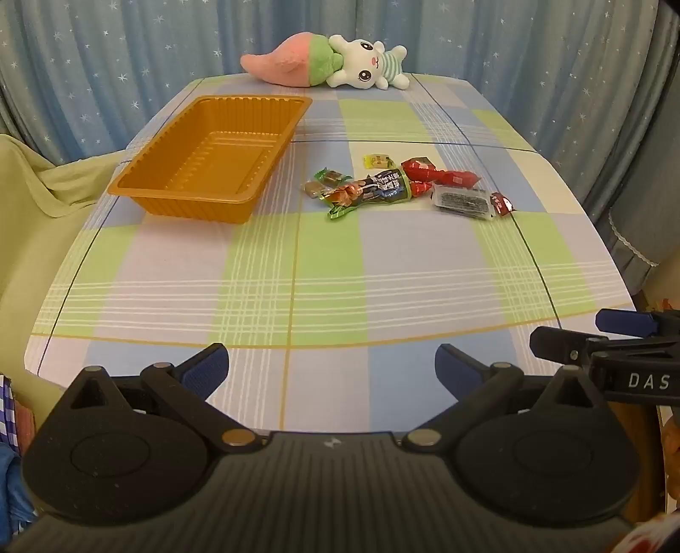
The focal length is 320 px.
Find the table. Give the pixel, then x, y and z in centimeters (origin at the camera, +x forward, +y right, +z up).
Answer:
[298,277], at (32.5, -3.5, -0.8)

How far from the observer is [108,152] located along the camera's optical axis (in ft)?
3.17

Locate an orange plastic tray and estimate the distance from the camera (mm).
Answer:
(213, 162), 455 mm

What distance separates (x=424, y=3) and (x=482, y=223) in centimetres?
71.7

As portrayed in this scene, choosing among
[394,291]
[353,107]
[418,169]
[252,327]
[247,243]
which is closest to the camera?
[252,327]

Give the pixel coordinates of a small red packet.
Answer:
(502, 204)

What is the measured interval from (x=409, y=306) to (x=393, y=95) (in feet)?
1.74

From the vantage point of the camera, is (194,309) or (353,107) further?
(353,107)

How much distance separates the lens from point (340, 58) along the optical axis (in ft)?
1.91

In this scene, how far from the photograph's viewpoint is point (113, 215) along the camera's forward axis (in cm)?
38.6

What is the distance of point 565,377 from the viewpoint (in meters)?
0.07

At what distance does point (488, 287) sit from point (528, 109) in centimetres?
91.7

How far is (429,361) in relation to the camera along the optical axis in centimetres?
26.8

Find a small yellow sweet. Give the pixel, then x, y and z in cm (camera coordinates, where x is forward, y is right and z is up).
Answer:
(377, 161), at (43.9, 6.6, 15.8)

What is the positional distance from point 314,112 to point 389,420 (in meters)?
0.54

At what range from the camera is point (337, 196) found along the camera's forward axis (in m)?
0.38

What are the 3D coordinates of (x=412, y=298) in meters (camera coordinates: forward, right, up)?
(0.309, 0.081, -0.029)

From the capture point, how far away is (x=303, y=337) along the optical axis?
0.28m

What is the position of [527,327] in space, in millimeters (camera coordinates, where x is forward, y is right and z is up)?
(283, 205, -61)

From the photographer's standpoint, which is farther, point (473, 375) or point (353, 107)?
point (353, 107)

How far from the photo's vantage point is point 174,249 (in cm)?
34.7
